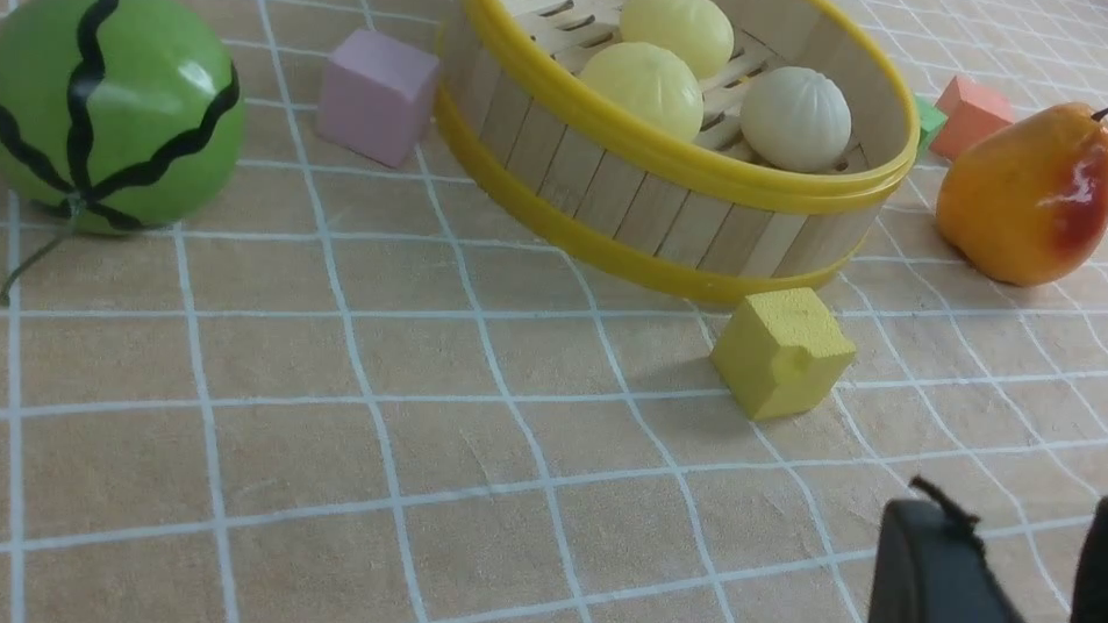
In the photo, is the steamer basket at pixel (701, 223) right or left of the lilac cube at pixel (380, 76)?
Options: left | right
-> right
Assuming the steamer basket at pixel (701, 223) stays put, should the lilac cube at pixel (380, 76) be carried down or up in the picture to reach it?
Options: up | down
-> down
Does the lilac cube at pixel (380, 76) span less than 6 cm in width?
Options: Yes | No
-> Yes
